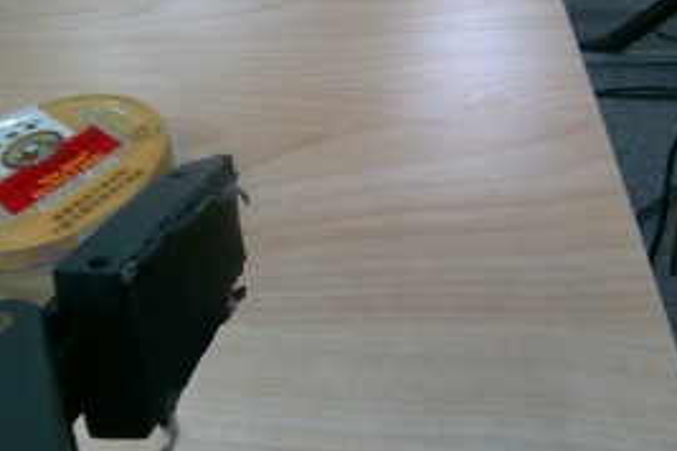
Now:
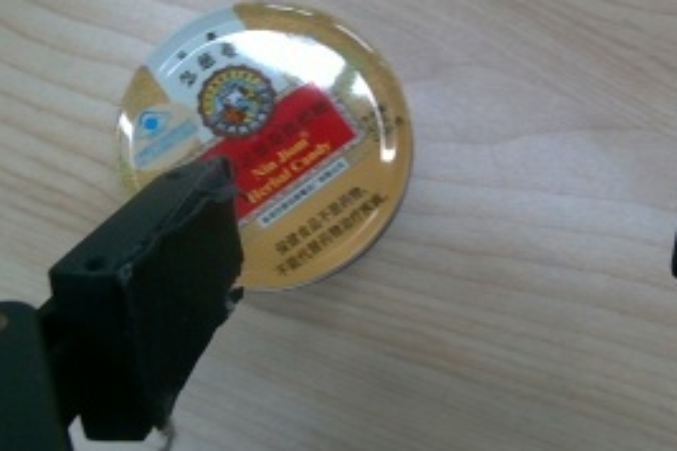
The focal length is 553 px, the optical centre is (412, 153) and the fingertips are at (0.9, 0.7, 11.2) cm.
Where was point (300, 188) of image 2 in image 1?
[77, 181]
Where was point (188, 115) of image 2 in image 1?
out of view
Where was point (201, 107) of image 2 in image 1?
[3, 158]
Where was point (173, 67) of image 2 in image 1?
out of view
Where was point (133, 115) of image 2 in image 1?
out of view
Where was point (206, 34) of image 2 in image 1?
[14, 123]
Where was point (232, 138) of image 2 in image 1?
[25, 168]
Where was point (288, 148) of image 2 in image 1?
[69, 162]
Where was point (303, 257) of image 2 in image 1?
[75, 218]
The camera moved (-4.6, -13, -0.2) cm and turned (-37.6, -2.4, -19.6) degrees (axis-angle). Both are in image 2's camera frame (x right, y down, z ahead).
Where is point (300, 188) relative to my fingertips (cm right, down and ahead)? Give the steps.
In image 1: (77, 181)
Lens distortion: small
Corrected for the turn = (77, 181) rotated by (37.6, 2.4, 19.6) degrees = (100, -377)
Parallax in y = -377 - 188 = -565 px
Pixels from centre = -377 - 153 = -530 px
Depth = (focal length * move down - pixels from centre * move ahead) / parallax = (553 * (-13) - (-530) * (-0.2)) / (-565) = (-7189 - 106) / (-565) = -7295 / (-565) = 12.9 cm
Right of the camera = (x - centre x) * depth / focal length = (300 - 412) * 12.9 / 553 = -2.6 cm
Down from the camera = (y - centre y) * depth / focal length = (188 - 153) * 12.9 / 553 = 0.8 cm
Offset = (right, down, depth) - fingertips = (-2.6, 0.8, 12.9) - (0.9, 0.7, 11.2) = (-3.5, 0.1, 1.7) cm
If I closed now, would that point be between the fingertips? no
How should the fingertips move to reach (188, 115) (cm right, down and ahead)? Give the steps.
In image 1: out of view, so can't triangulate
Depth by eye: about 12.8 cm
Right of the camera = (x - centre x) * depth / focal length = (188 - 412) * 12.8 / 553 = -5.2 cm
Down from the camera = (y - centre y) * depth / focal length = (115 - 153) * 12.8 / 553 = -0.9 cm
Offset = (right, down, depth) - fingertips = (-5.2, -0.9, 12.8) - (0.9, 0.7, 11.2) = (-6.1, -1.6, 1.6) cm
If I closed now, would that point be between the fingertips? no
